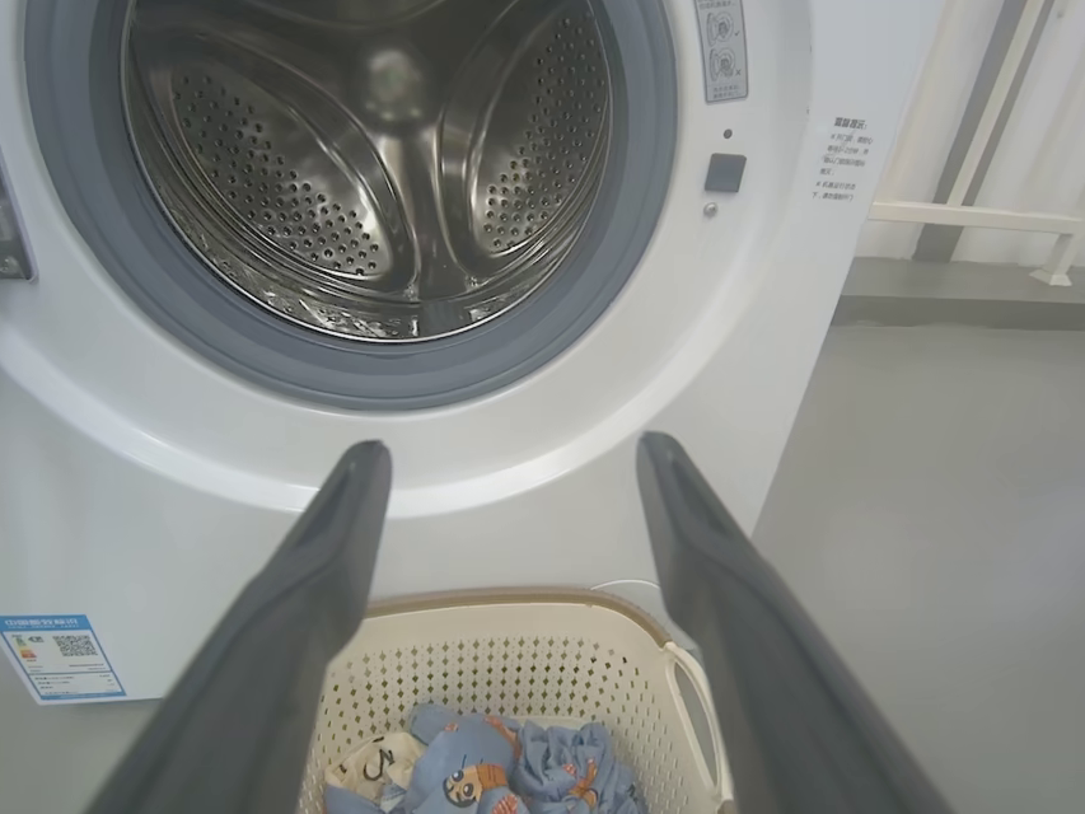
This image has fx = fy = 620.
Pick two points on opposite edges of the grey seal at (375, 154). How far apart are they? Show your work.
Actual size ≈ 33.2 cm
Edges: (42, 154), (672, 154)
Apparent size = 672 - 42 = 630 px
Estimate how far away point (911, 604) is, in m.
0.705
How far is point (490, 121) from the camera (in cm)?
62.9
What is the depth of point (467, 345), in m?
0.417
